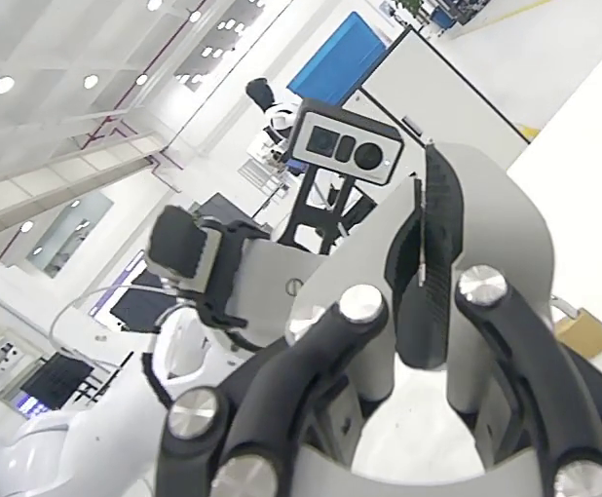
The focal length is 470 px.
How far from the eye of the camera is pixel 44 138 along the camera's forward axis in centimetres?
523.5

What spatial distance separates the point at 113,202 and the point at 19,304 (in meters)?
1.674

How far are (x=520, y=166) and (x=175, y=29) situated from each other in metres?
5.885

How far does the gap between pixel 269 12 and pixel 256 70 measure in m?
0.766

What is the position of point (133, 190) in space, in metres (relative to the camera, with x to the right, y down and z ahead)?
(-1.860, -0.676, 5.695)

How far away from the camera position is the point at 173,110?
5771 millimetres

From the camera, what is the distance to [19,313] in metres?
4.326

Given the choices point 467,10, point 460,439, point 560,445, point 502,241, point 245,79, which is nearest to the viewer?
point 560,445

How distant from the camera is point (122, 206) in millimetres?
5694

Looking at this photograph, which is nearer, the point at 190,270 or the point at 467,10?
the point at 190,270

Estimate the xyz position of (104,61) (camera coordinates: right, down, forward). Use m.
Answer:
(-2.068, -1.978, 5.130)

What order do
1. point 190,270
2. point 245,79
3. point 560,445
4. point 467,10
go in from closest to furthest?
1. point 560,445
2. point 190,270
3. point 467,10
4. point 245,79

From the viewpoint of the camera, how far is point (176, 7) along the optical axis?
5.422 m

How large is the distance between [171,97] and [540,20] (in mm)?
4241

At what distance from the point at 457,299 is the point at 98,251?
6.044 m

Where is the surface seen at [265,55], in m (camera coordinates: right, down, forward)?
(-0.418, -2.278, 5.432)

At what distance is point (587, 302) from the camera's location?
1.026ft

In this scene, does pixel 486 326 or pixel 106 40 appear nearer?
pixel 486 326

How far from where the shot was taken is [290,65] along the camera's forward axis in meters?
5.421

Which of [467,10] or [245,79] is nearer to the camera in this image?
[467,10]

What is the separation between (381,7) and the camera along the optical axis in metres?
5.149

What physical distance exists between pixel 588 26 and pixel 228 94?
403.0 cm

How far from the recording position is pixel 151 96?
5.761 meters
